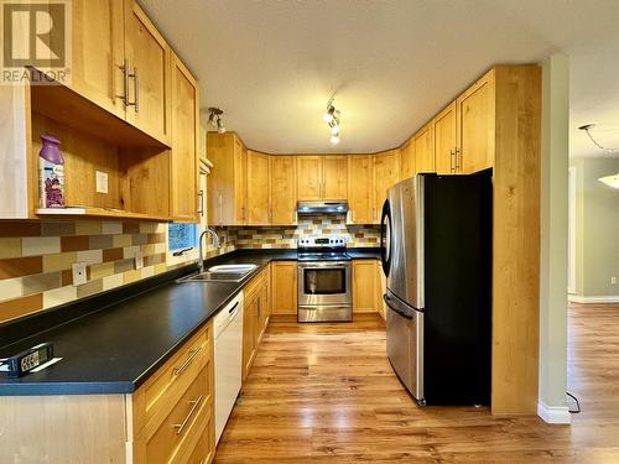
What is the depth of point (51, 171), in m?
1.022
